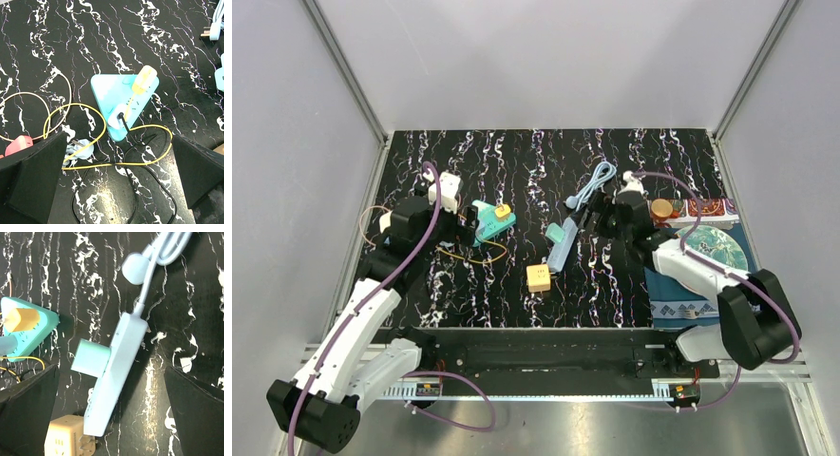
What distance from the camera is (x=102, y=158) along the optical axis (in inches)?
14.15

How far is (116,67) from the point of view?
413mm

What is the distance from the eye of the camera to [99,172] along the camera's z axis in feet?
1.155

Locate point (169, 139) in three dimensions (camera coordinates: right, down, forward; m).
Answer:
(0.113, 0.054, 0.353)

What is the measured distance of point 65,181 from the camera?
1.167 feet

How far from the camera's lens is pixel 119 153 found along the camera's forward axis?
35.8 centimetres

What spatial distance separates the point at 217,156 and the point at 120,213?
0.287 m

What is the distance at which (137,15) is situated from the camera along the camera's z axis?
447 mm

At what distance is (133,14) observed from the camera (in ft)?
1.477

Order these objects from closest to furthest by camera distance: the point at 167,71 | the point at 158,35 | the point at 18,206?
the point at 18,206, the point at 167,71, the point at 158,35

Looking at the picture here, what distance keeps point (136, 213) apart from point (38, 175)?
0.922ft

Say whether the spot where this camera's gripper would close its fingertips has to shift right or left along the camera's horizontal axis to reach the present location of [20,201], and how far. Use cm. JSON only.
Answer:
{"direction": "left", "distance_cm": 4.8}

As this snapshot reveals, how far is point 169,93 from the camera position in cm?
38.0

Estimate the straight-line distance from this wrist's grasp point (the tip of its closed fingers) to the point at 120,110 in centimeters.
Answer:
15.4

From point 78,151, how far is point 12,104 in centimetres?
24.2

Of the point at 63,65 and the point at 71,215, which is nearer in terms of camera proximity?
the point at 71,215

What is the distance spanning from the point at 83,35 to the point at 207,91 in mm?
315

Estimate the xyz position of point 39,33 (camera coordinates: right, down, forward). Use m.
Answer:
(-0.182, -0.197, 0.468)

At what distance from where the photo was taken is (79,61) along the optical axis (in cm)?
43.0

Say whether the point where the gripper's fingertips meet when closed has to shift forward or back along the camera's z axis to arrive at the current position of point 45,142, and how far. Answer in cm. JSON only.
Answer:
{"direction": "back", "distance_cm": 2.9}

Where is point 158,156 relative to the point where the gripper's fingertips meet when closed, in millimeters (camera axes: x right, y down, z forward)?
(83, 66, 198)

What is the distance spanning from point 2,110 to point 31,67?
0.383ft

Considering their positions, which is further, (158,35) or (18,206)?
(158,35)

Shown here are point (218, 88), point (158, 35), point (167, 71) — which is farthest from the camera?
point (158, 35)

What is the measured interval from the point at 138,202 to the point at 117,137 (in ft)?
0.415

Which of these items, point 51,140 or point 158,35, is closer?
point 51,140

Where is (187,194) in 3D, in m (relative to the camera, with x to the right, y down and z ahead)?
(0.049, 0.053, 0.114)
